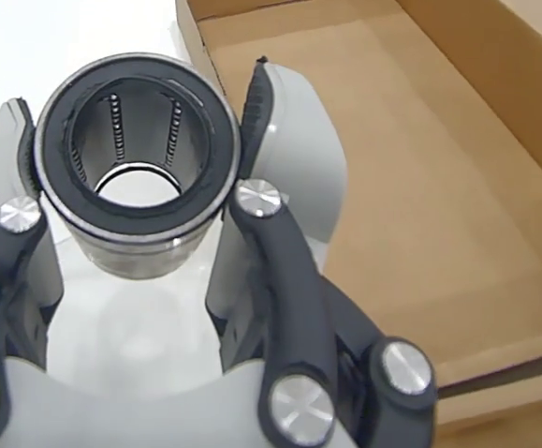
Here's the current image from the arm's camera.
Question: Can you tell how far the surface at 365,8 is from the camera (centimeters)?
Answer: 39.5

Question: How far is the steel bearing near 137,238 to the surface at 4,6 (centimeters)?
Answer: 41.6

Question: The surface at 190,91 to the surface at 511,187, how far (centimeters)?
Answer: 27.9

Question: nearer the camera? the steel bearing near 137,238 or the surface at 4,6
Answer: steel bearing near 137,238

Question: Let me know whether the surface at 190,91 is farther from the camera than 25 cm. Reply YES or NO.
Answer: NO

